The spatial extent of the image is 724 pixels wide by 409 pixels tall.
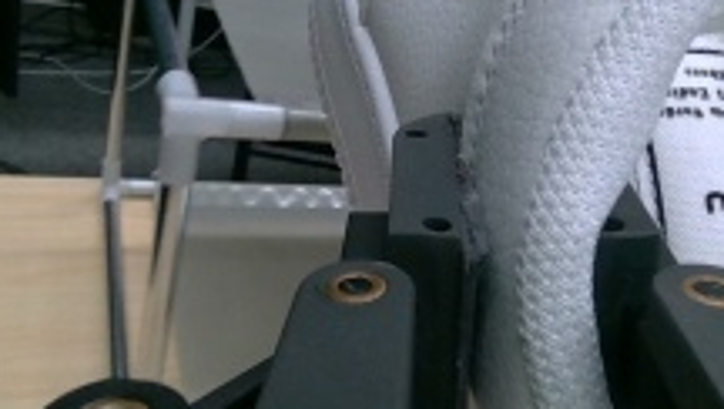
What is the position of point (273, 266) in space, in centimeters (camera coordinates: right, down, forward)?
(-5.6, 3.9, 48.1)

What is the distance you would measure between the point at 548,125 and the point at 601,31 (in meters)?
0.01

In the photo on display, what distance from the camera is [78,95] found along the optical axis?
1982mm

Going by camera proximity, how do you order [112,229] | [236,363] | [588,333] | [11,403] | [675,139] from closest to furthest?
[588,333] → [675,139] → [11,403] → [236,363] → [112,229]

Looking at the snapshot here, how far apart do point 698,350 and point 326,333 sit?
3.2cm

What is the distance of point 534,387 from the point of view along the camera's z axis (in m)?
0.08

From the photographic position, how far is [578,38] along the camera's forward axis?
0.259ft

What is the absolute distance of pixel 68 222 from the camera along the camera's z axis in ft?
1.58

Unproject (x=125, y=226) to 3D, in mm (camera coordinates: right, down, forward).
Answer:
(-151, 13, 487)

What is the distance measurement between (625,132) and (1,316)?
0.40 metres

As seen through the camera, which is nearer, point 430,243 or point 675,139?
point 430,243

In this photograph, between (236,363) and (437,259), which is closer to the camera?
(437,259)

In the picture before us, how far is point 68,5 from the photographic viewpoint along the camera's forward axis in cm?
222.7

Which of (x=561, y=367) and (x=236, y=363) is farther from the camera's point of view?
(x=236, y=363)

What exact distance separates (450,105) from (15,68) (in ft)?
5.78

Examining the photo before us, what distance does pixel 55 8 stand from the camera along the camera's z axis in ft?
7.32

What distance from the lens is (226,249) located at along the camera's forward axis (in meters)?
0.48

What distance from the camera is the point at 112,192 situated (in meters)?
0.51

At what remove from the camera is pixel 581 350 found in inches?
3.04

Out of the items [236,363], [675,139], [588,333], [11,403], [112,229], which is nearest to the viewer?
[588,333]

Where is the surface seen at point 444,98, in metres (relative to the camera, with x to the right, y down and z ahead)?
(0.012, -0.016, 0.108)

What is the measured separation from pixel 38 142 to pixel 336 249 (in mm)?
1446
